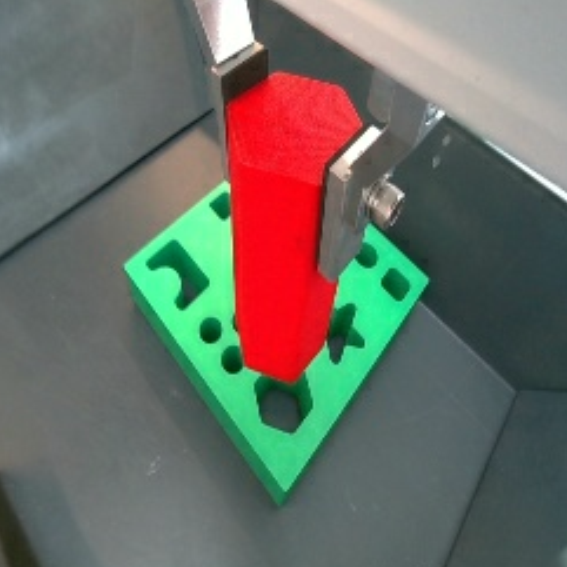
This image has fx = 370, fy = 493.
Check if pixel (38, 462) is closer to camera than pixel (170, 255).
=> yes
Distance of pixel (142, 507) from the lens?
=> 12.6 inches
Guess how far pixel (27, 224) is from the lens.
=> 16.6 inches
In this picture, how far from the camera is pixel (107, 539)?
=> 12.1 inches
